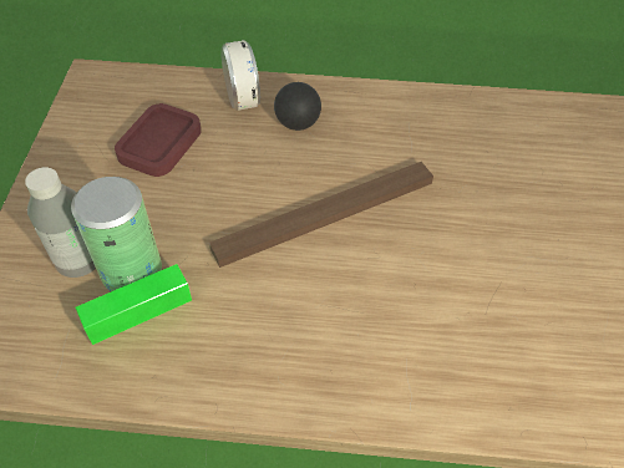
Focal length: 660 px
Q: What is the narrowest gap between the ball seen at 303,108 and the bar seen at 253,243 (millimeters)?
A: 111
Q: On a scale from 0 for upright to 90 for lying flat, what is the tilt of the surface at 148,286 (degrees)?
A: 90
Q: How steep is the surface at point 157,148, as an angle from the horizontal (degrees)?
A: 0
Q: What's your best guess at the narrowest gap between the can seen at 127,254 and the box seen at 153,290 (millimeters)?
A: 4
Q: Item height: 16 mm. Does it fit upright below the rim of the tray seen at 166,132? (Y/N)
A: N
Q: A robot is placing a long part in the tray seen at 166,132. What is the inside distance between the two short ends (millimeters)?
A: 88
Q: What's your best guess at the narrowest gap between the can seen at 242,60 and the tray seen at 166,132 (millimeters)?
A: 47
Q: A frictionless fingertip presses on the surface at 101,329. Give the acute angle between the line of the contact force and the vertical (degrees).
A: 89
